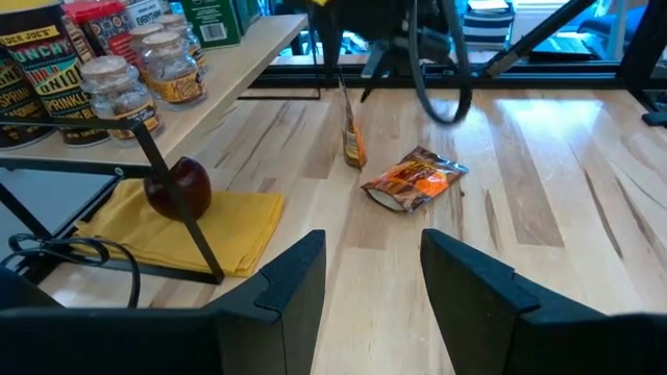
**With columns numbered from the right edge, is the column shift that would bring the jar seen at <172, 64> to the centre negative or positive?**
Negative.

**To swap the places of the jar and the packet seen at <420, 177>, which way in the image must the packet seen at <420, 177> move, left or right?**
Left.

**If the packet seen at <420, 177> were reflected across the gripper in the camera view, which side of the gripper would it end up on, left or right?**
Left.

